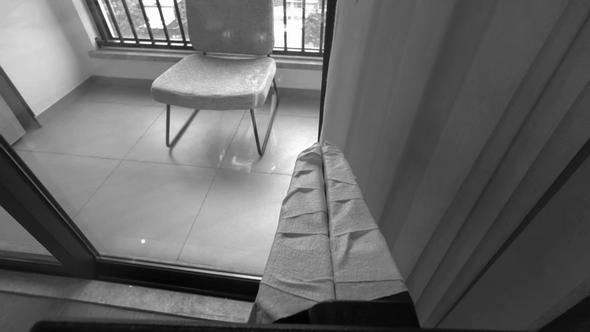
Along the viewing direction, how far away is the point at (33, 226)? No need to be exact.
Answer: 0.96 m
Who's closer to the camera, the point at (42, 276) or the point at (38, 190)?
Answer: The point at (38, 190)
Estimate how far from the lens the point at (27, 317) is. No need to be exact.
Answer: 1.10 m
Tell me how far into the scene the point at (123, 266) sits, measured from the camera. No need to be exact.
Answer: 1.19 m
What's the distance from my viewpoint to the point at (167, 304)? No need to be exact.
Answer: 1.16 m
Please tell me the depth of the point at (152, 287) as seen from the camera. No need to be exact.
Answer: 1.21 m
